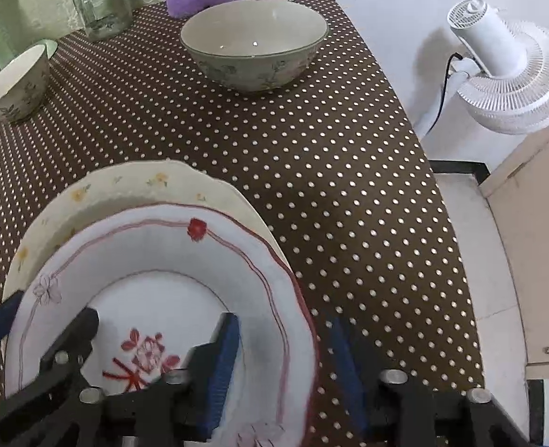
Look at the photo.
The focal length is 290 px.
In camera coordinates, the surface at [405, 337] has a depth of 17.0 centimetres.
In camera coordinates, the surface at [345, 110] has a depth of 25.4 centimetres.
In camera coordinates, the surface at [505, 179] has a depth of 90.7 centimetres.
